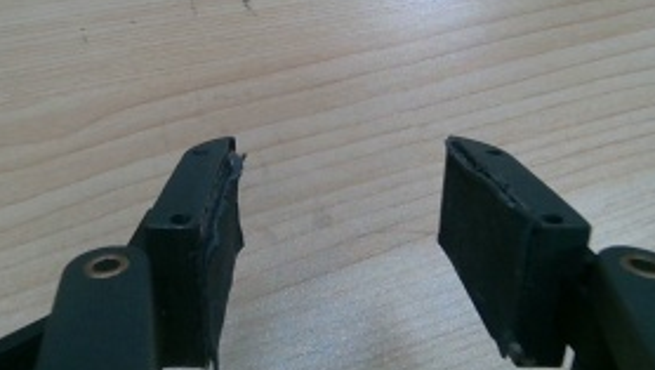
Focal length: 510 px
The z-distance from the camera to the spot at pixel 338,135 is 0.17 m.
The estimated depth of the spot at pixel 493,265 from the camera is 0.09 m.
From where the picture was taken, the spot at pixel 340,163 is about 0.16 m away.
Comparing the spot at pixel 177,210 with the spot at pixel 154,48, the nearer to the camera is the spot at pixel 177,210.
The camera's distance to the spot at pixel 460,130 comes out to 0.17 m.
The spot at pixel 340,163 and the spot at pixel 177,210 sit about 0.09 m from each other.
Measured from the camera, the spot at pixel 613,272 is 0.07 m away.
